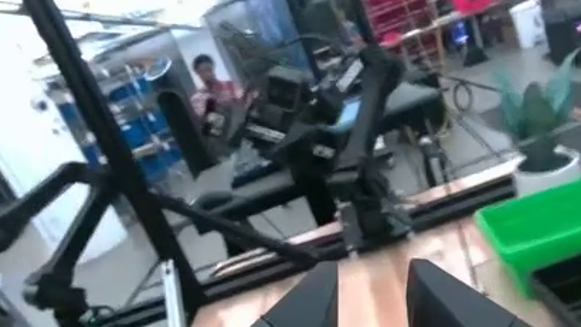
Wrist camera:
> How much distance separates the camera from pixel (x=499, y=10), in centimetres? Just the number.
417.3
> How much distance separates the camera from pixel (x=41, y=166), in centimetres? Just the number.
355.3
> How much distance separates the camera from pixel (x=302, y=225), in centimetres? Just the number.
106.6
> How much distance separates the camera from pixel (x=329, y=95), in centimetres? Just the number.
73.9
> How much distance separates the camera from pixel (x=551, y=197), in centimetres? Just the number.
52.1
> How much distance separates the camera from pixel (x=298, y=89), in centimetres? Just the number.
61.2
